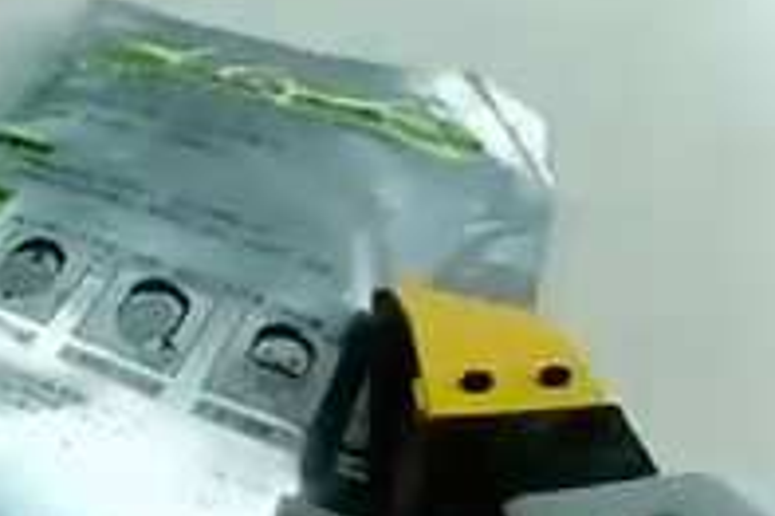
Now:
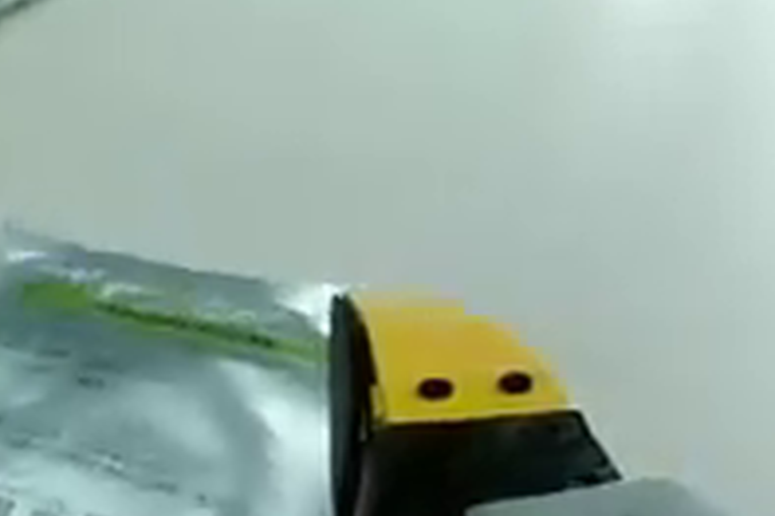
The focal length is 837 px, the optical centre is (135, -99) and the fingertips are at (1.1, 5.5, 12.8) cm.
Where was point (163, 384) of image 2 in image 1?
[270, 149]
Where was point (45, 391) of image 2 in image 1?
[139, 149]
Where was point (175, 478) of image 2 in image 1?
[280, 241]
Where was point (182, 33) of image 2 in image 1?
out of view
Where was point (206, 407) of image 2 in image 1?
[317, 176]
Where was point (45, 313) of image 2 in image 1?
[142, 76]
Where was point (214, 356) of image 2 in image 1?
[328, 127]
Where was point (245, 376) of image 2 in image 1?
[362, 149]
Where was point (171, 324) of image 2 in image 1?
[281, 97]
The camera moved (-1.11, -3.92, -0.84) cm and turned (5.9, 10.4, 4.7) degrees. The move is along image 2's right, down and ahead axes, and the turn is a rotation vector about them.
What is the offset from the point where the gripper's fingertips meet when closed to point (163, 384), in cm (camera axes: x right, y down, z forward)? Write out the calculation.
Same point in image 1: (270, 149)
Lens distortion: too large to triangulate
Depth ≈ 16.2 cm
Right of the camera ≈ 0.6 cm
Down from the camera ≈ 10.6 cm
Offset = (right, down, depth) − fingertips = (0.6, 10.6, 16.2) − (1.1, 5.5, 12.8) = (-0.5, 5.1, 3.4) cm
If I closed now, would that point be between the fingertips? no
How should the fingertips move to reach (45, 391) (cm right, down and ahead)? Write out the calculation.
Same point in image 1: (139, 149)
Lens distortion: too large to triangulate
Depth ≈ 16.0 cm
Right of the camera ≈ -2.0 cm
Down from the camera ≈ 10.7 cm
Offset = (right, down, depth) − fingertips = (-2.0, 10.7, 16.0) − (1.1, 5.5, 12.8) = (-3.1, 5.2, 3.2) cm
If I closed now, would that point be between the fingertips? no
